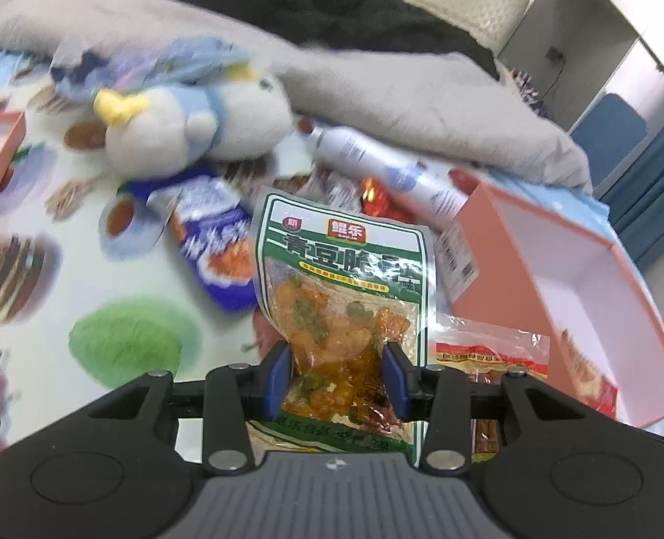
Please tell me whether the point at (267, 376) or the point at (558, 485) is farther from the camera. the point at (267, 376)
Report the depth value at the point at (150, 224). approximately 331 millimetres
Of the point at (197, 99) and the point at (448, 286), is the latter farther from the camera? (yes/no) yes
